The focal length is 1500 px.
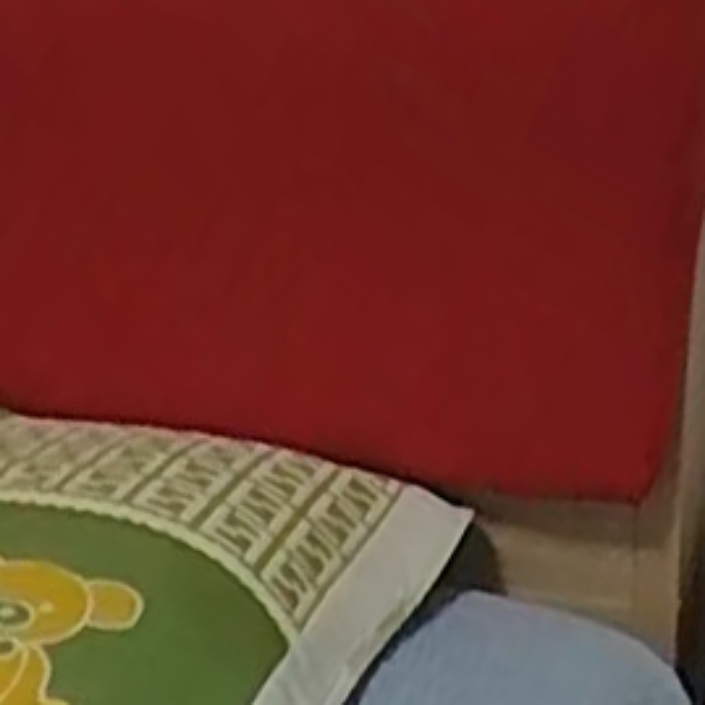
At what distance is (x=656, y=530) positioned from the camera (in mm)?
869

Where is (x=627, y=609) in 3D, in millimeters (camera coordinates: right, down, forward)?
(166, 155, 907)

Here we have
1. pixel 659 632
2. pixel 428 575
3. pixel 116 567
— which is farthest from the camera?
pixel 659 632

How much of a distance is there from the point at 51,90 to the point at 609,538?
418mm

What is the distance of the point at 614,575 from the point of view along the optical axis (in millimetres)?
891

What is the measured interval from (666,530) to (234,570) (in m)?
0.29

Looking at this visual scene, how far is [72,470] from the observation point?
2.411 ft

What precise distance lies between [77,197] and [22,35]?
141 mm

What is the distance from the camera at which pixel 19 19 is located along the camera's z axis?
2.764ft

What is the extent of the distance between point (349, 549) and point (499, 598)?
0.392 ft

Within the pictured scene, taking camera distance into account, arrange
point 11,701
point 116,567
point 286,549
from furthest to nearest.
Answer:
point 286,549 → point 116,567 → point 11,701

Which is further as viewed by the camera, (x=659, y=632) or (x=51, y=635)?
(x=659, y=632)

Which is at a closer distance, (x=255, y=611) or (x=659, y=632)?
(x=255, y=611)

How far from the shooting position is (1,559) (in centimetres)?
64.3

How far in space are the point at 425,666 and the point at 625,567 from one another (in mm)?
174

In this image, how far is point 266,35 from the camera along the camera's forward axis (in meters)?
0.86

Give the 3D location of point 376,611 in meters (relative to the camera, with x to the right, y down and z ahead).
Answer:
(0.012, 0.134, 0.774)

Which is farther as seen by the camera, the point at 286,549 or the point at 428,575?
the point at 428,575

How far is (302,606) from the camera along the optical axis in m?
0.72

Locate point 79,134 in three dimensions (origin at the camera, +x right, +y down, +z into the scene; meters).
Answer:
(-0.166, -0.132, 0.916)

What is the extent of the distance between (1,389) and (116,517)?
47.1 cm

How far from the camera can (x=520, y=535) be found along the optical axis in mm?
881

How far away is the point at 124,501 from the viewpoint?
706mm
